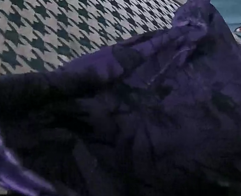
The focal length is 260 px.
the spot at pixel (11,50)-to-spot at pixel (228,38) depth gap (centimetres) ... 23.2
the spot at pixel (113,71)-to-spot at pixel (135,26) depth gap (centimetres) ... 11.2
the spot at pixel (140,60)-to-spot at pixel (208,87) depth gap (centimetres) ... 6.5
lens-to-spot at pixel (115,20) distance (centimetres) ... 30.6
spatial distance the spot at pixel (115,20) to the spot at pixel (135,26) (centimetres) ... 3.3
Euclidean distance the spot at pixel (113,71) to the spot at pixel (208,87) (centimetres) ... 14.5
